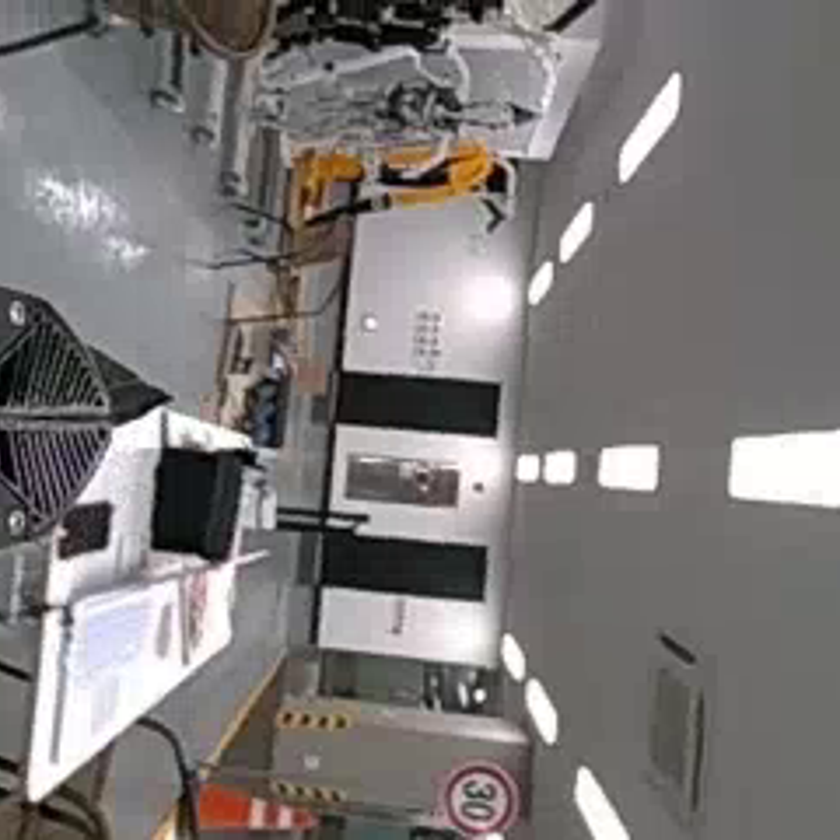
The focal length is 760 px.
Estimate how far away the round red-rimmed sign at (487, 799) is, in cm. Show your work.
True span ≈ 47.8 cm
Endpoints: (442, 799), (519, 799)
Span in pixels = 519 − 442 = 77 px
Distance from the camera = focal length × true span / span in pixels = 760 × 47.8 / 77 = 471.8 cm
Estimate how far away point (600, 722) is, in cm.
517.2
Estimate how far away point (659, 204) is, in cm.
475.6
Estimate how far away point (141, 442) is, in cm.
137.2
